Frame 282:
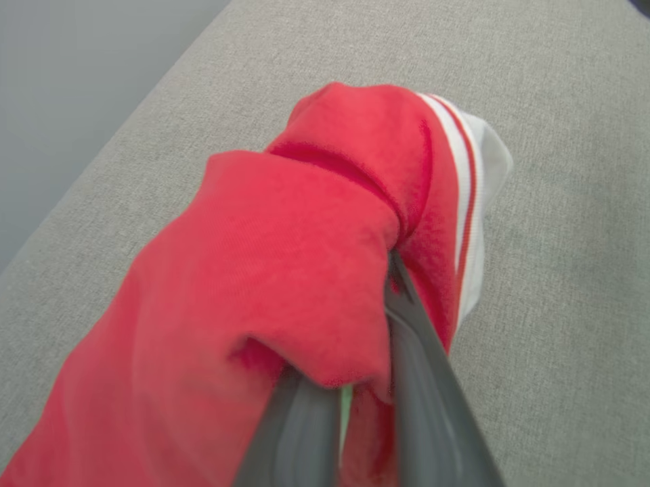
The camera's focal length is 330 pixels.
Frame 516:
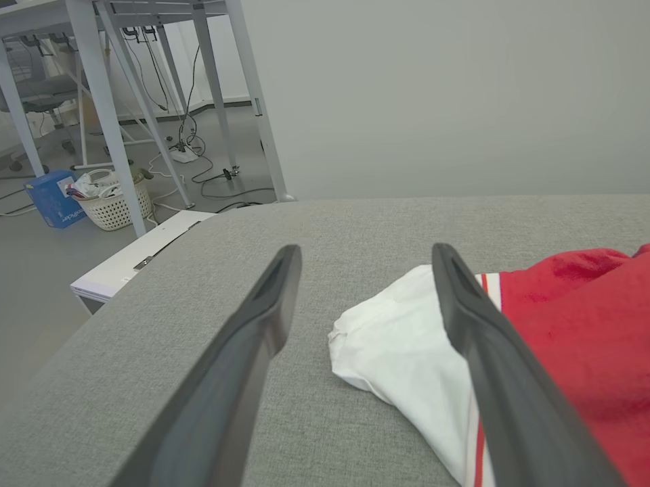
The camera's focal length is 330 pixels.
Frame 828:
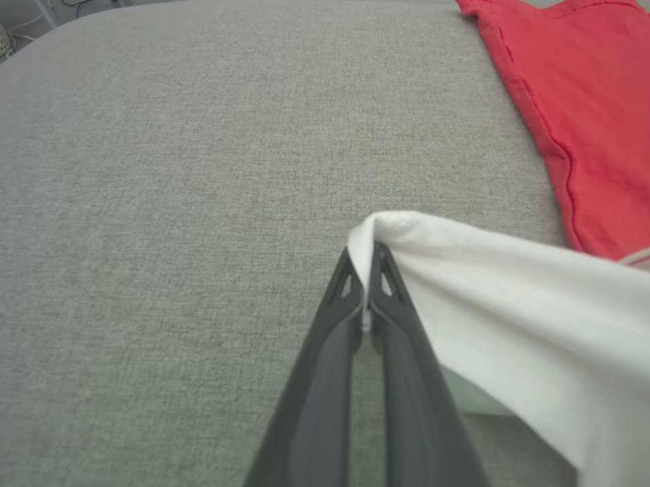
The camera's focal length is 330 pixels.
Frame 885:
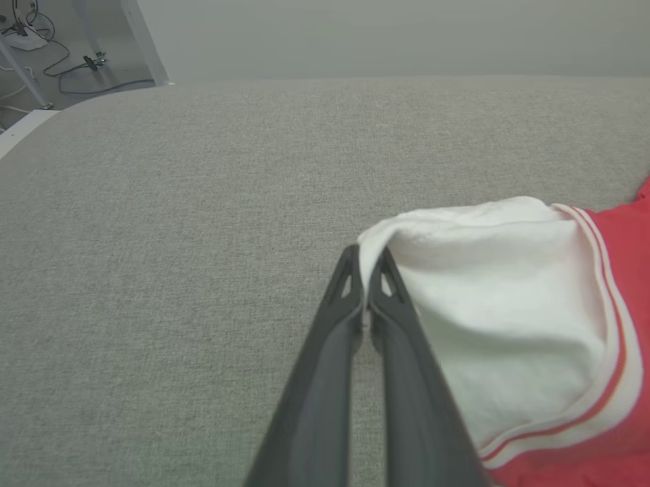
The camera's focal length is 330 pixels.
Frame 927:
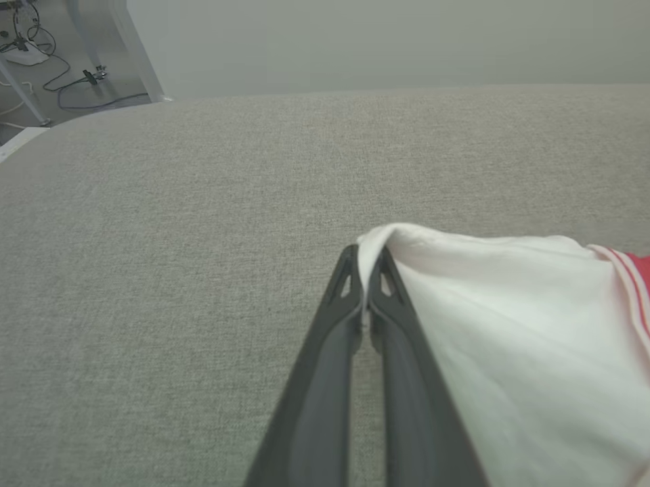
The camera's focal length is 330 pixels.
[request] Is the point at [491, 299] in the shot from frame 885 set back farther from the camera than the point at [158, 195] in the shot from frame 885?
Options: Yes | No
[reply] No
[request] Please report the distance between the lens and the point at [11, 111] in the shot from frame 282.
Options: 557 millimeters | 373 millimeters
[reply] 373 millimeters
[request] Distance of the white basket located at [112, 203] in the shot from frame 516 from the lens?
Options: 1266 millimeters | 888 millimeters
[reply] 1266 millimeters
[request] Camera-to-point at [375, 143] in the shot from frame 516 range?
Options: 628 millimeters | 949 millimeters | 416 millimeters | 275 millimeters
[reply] 628 millimeters
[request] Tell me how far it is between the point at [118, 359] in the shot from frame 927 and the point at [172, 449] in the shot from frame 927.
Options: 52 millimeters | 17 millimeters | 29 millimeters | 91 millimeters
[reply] 52 millimeters
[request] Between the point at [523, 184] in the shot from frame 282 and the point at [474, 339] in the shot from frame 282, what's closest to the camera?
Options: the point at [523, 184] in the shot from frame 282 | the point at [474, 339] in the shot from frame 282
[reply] the point at [474, 339] in the shot from frame 282
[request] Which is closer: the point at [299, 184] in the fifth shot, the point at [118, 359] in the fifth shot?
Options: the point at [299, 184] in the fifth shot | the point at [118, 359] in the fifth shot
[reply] the point at [118, 359] in the fifth shot
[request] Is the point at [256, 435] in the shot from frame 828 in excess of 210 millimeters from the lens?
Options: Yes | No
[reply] No
